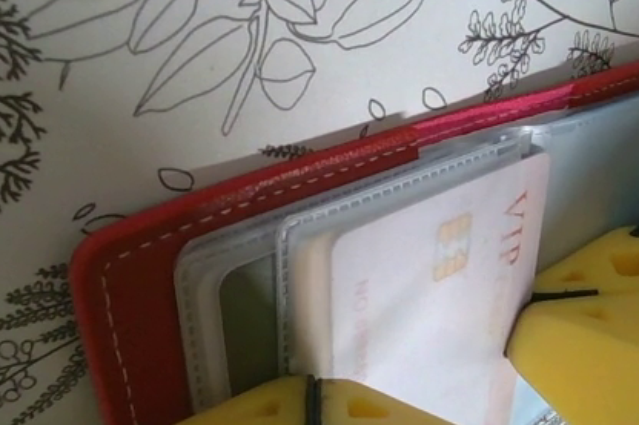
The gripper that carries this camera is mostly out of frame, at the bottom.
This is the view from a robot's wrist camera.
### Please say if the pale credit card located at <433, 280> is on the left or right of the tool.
It's right for the pale credit card located at <433, 280>.

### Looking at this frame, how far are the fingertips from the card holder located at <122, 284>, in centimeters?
It's 3.8 centimeters.

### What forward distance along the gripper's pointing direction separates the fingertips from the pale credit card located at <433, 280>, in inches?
That'd be 0.7 inches.

